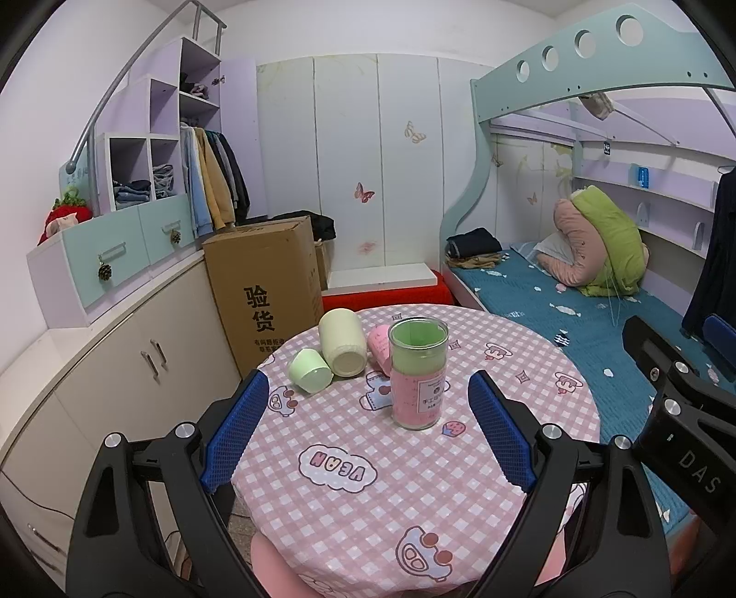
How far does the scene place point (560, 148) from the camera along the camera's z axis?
1555 millimetres

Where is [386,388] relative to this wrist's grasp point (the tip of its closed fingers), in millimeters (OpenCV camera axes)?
(27, 107, 286)

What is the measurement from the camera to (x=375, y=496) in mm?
250

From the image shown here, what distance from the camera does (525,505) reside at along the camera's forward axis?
4.5 cm

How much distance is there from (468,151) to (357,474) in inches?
73.61

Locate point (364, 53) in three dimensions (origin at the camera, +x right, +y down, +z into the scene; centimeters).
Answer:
(-2.6, -153.4, 129.7)

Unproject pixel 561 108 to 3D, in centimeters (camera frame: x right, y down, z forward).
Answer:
(146.5, -141.8, 140.4)

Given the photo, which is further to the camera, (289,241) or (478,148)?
(478,148)

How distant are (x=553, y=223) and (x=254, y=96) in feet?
7.497

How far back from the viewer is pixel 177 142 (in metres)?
0.953

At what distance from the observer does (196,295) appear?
3.348 feet

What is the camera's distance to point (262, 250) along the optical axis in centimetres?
106.8

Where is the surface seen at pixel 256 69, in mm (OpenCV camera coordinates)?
(-702, -1414, 1238)

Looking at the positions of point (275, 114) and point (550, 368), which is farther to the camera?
point (275, 114)

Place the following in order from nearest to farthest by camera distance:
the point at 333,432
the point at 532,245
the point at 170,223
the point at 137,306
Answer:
the point at 333,432, the point at 137,306, the point at 170,223, the point at 532,245

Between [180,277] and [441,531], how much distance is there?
1111 millimetres

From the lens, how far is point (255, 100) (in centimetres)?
132.9

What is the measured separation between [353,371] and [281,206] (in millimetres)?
1521

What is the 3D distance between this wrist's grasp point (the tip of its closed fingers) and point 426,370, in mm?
180

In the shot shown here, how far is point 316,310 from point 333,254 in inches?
24.62

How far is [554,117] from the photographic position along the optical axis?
3.697 feet

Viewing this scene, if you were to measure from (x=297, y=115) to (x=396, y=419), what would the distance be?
1754mm

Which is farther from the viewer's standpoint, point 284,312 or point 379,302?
point 379,302

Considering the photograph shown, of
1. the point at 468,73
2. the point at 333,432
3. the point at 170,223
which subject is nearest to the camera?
the point at 333,432

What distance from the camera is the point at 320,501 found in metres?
0.246

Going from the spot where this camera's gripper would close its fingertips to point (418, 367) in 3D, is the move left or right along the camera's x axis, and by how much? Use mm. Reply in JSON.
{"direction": "right", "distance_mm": 54}

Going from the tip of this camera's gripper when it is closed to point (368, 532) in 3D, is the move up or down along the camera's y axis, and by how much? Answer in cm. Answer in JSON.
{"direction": "down", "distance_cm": 20.2}
